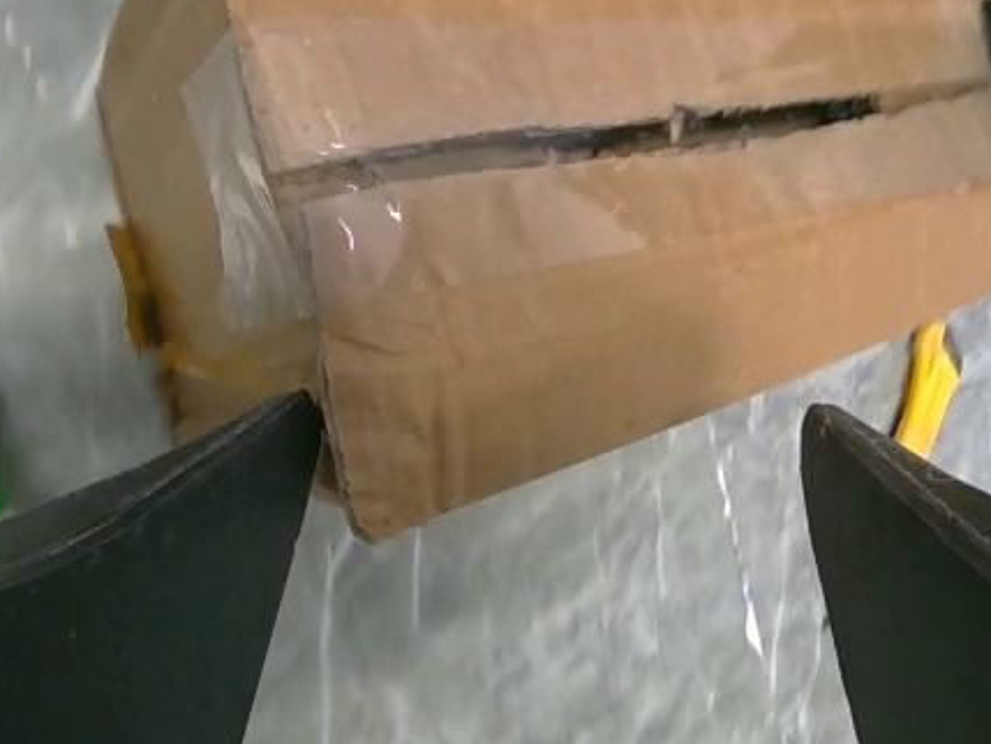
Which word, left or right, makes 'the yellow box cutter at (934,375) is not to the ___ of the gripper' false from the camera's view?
right

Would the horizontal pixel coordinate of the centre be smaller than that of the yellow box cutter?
yes

